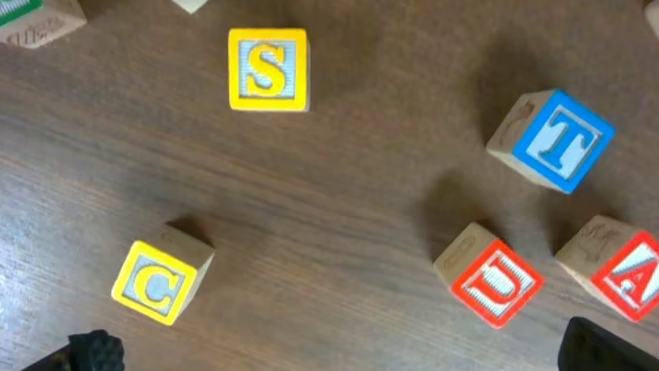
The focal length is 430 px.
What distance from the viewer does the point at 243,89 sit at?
0.550 feet

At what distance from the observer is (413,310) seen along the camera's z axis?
0.693 feet

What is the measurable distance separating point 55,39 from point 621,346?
0.769 ft

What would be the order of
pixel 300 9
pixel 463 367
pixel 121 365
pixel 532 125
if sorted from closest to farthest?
1. pixel 121 365
2. pixel 532 125
3. pixel 300 9
4. pixel 463 367

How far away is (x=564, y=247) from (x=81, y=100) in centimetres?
23.9

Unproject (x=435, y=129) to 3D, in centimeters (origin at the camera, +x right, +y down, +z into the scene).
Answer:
(4.9, -2.6, 19.8)

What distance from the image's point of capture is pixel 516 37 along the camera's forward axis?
0.629ft

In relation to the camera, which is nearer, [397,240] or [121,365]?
[121,365]

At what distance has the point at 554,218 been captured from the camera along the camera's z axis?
0.667 ft

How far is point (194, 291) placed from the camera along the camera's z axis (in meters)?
0.201

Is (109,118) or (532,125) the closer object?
(532,125)

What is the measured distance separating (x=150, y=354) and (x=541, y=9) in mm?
252

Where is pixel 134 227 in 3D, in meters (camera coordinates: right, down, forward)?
(-0.096, 0.021, 0.207)

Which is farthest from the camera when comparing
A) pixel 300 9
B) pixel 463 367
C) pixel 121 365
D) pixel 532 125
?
pixel 463 367

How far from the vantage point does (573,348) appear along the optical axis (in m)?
0.089

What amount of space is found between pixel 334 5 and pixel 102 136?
12.4 cm

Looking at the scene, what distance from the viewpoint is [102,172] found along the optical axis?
0.667 ft

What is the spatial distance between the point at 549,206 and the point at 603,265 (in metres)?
0.037

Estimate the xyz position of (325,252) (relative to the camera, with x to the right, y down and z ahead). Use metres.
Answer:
(-0.002, 0.033, 0.208)

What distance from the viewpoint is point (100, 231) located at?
0.681 feet

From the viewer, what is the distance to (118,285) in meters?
0.179

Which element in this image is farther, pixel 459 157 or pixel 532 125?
pixel 459 157

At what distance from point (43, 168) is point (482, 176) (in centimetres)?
21.0
